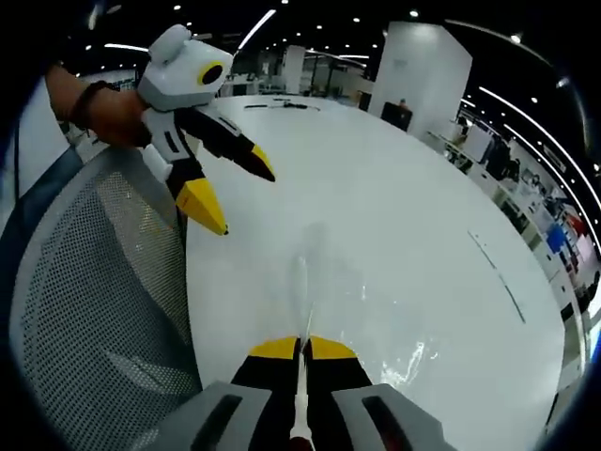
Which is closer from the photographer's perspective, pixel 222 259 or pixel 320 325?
pixel 320 325

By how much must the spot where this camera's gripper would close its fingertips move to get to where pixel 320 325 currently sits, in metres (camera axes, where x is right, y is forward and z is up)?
(0.008, 0.058, -0.031)

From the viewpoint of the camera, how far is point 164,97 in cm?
10.0

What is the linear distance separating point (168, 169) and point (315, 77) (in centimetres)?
497.7

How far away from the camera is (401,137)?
33.94 inches

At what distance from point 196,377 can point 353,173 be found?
455mm

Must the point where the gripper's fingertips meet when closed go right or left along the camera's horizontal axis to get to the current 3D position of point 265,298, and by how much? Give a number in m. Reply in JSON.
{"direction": "left", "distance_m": 0.049}

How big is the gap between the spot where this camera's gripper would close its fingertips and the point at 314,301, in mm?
77

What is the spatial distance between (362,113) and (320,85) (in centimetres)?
362.1

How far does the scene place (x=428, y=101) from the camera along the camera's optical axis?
1.442 m

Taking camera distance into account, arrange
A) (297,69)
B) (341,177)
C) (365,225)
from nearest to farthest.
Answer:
(365,225), (341,177), (297,69)

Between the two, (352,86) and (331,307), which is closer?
(331,307)

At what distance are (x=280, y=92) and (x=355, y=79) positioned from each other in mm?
1737

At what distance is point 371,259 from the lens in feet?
0.833

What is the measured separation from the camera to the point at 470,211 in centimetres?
43.7

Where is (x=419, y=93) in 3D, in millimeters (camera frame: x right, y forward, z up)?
(1295, 1430, 1615)

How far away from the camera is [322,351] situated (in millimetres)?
84

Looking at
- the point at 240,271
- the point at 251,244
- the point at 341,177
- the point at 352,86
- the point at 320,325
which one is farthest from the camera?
the point at 352,86

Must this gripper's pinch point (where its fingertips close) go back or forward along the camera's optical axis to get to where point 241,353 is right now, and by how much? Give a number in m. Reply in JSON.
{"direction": "forward", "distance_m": 0.027}

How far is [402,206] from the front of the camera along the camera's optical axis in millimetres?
361

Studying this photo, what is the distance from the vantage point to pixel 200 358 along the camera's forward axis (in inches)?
5.61

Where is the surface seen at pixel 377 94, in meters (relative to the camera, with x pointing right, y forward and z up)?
(0.942, 1.814, 1.797)

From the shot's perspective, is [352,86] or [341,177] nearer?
[341,177]

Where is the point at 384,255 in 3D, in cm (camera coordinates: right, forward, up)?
(11.8, 26.4, -2.1)

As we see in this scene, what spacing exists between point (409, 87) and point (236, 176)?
237.1 centimetres

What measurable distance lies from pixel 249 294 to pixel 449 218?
45.7cm

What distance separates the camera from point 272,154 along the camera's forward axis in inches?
16.86
